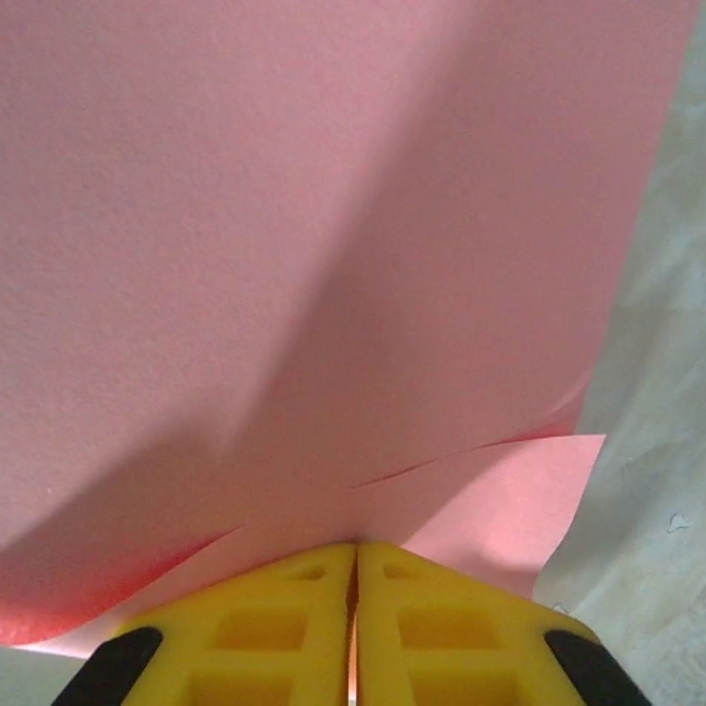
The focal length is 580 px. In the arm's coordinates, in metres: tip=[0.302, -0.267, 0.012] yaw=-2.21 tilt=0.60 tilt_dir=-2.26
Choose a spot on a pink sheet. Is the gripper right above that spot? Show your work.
Pink sheet: at (233, 261)
Spot straight below the gripper: (351, 569)
Error right in the picture ≈ -0.016 m
Error up in the picture ≈ 0.054 m
Picture right, in the arm's axes = (cos(yaw), sin(yaw)) = (cos(-2.21), sin(-2.21)) = (-0.597, -0.803)
Picture up, in the arm's axes = (-sin(yaw), cos(yaw)) = (0.803, -0.597)
Move = error right · picture right + error up · picture up = -0.016 · (-0.597, -0.803) + 0.054 · (0.803, -0.597) = (0.053, -0.019) m
Target = tip + move = (0.302, -0.267) + (0.053, -0.019) = (0.355, -0.286) m
Length of the move = √(0.053² + (-0.019)²) = 0.056 m
Lined up (within 0.02 m)? 0.056 ≥ 0.02, so no
